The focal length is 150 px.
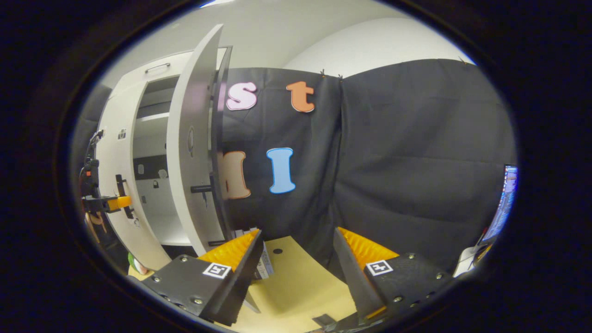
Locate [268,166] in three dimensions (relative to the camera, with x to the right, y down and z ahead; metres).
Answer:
(-0.119, -0.016, 0.615)

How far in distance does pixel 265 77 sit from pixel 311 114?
32.4 cm

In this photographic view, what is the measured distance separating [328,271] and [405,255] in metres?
0.436

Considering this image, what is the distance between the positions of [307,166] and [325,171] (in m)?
0.100

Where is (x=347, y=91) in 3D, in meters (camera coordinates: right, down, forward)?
(0.273, -0.478, 0.665)

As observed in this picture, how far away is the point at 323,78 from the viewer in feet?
2.247

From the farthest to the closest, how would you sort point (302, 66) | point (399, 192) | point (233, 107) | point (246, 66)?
point (302, 66), point (246, 66), point (233, 107), point (399, 192)

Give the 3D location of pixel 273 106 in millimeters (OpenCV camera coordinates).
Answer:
(-107, -327, 612)

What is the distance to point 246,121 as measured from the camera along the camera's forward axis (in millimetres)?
573

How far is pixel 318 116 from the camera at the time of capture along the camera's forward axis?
665 mm

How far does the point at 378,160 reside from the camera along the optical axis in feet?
1.705

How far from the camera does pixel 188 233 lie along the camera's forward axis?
9.4 centimetres

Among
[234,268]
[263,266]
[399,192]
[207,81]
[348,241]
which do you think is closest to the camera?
[234,268]

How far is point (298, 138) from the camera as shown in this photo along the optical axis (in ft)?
2.122

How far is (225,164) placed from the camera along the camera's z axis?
1.750 ft

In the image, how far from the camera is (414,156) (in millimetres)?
392

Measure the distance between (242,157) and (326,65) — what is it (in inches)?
39.79

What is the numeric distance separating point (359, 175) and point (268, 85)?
630mm

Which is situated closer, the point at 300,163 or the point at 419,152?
the point at 419,152

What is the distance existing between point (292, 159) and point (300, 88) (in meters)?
0.410

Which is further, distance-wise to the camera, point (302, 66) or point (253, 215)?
point (302, 66)

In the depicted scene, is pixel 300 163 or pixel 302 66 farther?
pixel 302 66

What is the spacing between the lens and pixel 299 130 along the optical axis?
64.5 cm
